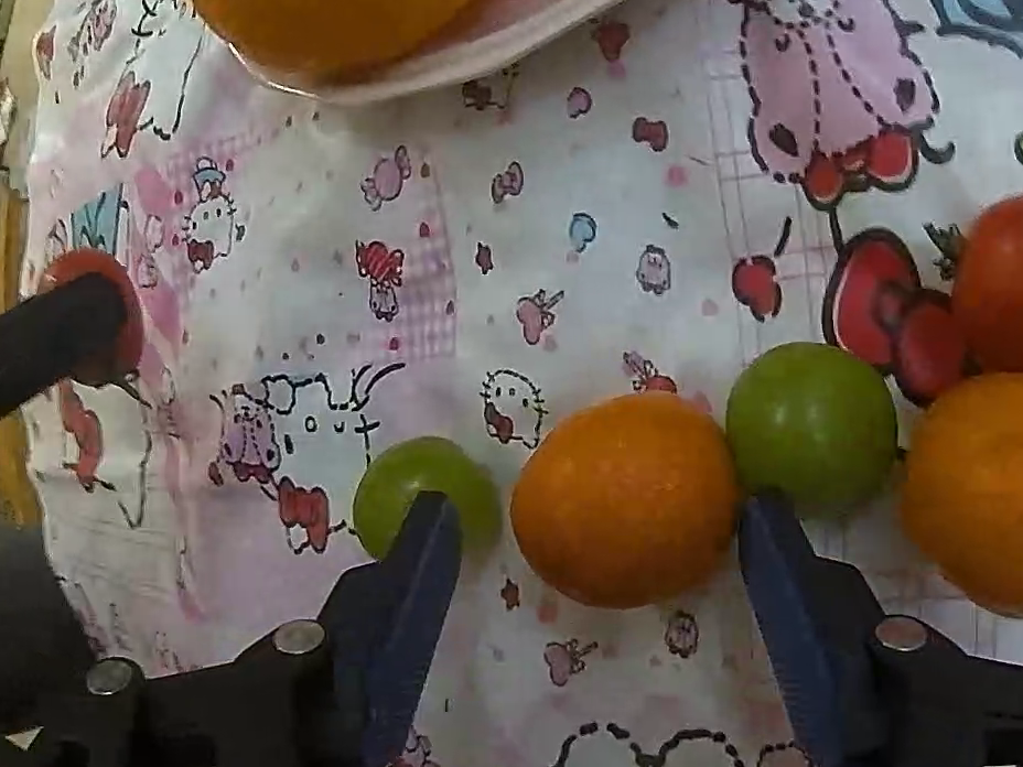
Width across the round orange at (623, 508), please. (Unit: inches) About 1.7 inches
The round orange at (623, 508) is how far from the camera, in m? About 0.113 metres
